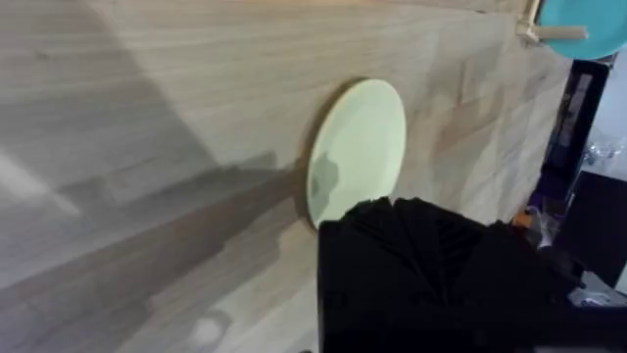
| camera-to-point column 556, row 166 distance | 135 cm. |
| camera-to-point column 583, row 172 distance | 220 cm. |
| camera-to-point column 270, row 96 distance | 18 cm. |
